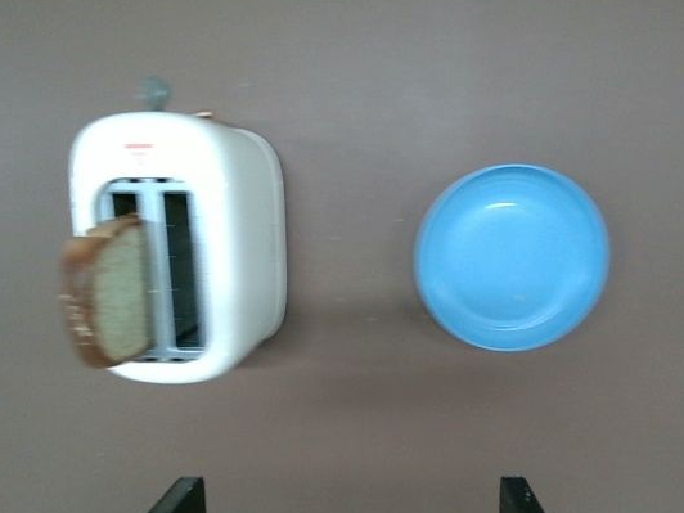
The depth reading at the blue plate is 538 millimeters.
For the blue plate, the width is 203 millimeters.
